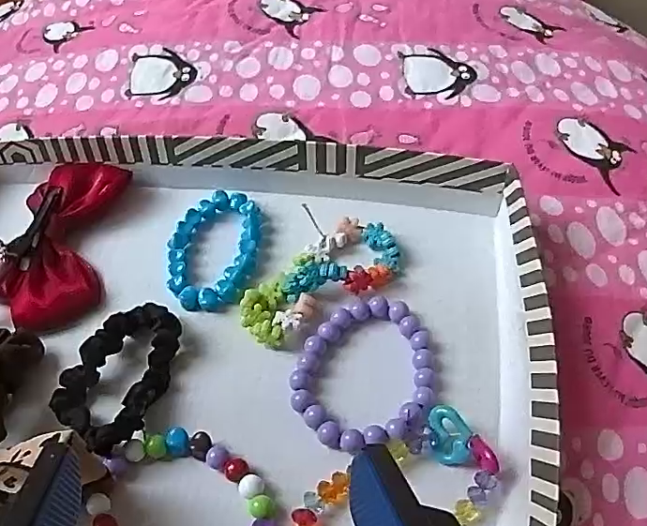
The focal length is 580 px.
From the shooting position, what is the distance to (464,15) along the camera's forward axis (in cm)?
41.9

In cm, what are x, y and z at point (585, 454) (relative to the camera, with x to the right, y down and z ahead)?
(11.6, 7.7, 22.2)

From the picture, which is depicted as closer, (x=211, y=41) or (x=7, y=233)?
(x=7, y=233)

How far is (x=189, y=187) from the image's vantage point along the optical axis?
0.320m

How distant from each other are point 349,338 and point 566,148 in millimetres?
196

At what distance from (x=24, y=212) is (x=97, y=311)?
0.100 m

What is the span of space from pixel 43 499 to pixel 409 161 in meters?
0.247

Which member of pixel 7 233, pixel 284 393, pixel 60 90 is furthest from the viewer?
pixel 60 90

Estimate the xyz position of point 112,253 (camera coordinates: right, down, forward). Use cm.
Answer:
(-11.1, -0.6, 29.2)

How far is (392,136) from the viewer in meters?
0.353

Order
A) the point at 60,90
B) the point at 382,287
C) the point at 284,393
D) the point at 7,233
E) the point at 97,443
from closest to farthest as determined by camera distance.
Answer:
the point at 97,443
the point at 284,393
the point at 382,287
the point at 7,233
the point at 60,90

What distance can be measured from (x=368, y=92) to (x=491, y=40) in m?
0.116

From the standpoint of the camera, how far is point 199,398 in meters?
0.237

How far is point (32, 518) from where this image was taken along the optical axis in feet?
0.251

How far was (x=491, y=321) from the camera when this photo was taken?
266 millimetres

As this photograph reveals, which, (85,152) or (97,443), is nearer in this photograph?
(97,443)

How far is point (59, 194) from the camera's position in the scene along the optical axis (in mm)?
294

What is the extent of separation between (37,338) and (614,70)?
42.3 cm

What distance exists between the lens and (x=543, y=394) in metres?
0.208

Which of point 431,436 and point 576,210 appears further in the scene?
point 576,210

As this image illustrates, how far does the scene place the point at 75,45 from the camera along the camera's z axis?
1.384 feet

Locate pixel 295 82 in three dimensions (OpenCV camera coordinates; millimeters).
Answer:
(-16, -123, 384)

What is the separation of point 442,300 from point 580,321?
0.237 feet
